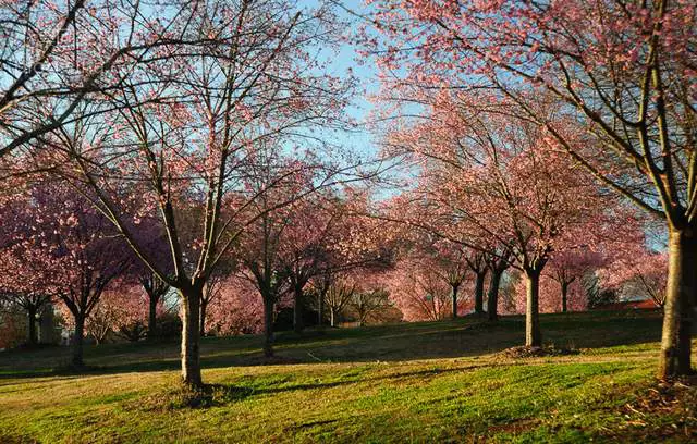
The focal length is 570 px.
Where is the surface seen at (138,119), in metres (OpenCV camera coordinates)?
(-4.06, -2.00, 11.11)

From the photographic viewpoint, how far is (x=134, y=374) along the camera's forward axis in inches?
620

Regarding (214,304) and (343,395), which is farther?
(214,304)

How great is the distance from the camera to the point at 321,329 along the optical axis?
29844 mm

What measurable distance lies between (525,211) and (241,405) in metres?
7.80

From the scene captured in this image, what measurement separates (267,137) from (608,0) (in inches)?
302

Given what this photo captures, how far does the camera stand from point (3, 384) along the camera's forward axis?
16.9 m

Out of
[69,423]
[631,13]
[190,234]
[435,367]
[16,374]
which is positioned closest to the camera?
[631,13]

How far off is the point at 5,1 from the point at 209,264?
6.79 meters

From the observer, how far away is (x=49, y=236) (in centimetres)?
2098

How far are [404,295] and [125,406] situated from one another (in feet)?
117

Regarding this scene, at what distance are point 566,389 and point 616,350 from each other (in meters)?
7.08

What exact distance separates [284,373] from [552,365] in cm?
567

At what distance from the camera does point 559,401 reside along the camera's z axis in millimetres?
7277

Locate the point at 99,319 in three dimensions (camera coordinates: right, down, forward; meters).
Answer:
(-18.08, 7.08, 41.62)

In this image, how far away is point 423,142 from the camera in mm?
14484

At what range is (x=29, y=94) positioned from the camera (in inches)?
225

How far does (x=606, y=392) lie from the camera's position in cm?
717

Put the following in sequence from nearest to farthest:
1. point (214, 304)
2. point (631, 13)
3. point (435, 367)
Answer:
point (631, 13)
point (435, 367)
point (214, 304)

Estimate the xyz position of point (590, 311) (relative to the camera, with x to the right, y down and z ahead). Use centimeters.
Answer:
(1189, 441, 2811)

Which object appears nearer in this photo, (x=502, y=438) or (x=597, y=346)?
(x=502, y=438)

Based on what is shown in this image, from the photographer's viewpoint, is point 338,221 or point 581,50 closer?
point 581,50

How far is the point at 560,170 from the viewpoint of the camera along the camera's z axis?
11.5 m
